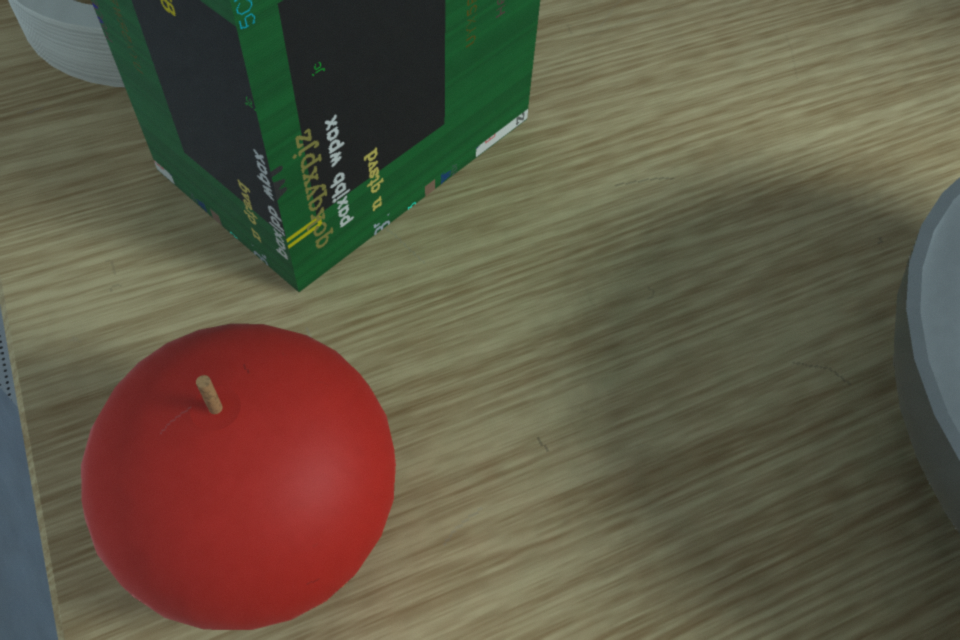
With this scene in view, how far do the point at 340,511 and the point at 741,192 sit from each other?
0.174m

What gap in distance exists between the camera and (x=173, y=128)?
0.235 m

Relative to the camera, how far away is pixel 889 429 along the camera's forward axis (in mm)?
230

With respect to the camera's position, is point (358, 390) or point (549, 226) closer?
point (358, 390)

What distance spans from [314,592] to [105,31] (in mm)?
154

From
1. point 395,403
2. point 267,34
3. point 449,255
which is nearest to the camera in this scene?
point 267,34

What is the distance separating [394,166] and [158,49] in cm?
6.8

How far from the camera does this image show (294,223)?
8.84 inches

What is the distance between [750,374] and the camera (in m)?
0.238

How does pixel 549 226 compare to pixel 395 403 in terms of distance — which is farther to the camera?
pixel 549 226

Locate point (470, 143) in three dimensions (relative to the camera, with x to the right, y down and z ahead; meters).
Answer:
(-0.003, -0.055, 0.269)

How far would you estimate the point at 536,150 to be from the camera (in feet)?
0.925

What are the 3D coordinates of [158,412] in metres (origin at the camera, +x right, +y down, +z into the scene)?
(-0.060, 0.017, 0.161)

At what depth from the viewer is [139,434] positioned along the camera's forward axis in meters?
0.160

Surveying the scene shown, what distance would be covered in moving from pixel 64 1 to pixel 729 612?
0.267m

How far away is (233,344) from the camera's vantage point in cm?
17.2

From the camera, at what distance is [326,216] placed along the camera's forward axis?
234mm

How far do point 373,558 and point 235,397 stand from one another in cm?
6.4

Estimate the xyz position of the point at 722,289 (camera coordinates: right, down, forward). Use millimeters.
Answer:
(71, -9, 254)

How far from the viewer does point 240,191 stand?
228 mm

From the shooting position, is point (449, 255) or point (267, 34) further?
point (449, 255)

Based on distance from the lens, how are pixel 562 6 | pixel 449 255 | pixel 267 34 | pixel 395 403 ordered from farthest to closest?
pixel 562 6 > pixel 449 255 > pixel 395 403 > pixel 267 34

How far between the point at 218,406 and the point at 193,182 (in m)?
0.114
